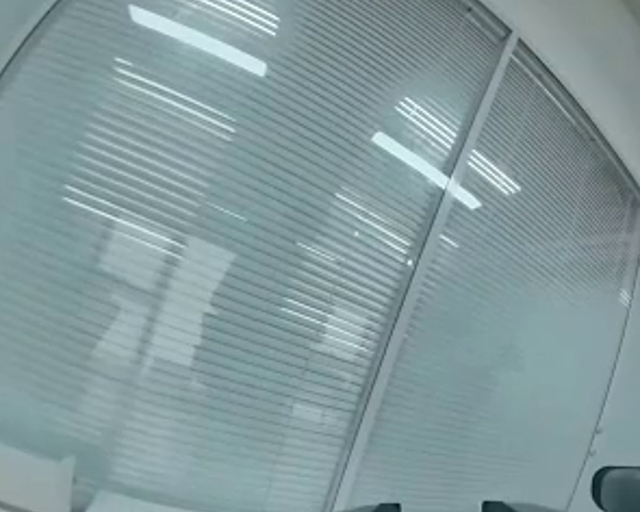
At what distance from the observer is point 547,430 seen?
0.839 metres

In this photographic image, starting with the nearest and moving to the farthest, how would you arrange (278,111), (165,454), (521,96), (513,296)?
(165,454) < (278,111) < (513,296) < (521,96)

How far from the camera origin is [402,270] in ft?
2.634

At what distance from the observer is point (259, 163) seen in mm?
753

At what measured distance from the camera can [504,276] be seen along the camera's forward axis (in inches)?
34.33

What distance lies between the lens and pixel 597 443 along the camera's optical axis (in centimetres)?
88.6

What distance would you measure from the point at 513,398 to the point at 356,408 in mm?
526

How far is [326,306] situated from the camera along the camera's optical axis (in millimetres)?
751

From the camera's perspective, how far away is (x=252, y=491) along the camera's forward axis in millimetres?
648

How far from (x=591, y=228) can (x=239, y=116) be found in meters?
1.226

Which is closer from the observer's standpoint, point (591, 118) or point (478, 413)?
point (478, 413)

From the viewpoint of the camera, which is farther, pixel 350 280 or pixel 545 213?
pixel 545 213

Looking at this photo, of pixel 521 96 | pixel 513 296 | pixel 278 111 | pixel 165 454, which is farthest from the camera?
pixel 521 96

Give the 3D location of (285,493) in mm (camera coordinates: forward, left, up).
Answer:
(663, 117, -541)

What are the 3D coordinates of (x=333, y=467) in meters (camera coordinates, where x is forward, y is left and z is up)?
(0.698, -0.004, -0.504)

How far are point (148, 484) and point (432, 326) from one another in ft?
2.516

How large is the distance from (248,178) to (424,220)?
1.399 feet

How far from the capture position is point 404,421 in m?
0.749

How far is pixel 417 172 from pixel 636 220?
1.222 m

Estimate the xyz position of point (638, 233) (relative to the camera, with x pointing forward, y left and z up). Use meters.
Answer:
(1.100, -1.452, 0.214)

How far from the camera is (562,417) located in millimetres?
862

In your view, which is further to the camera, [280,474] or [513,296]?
[513,296]

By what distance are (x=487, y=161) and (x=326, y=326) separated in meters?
0.671
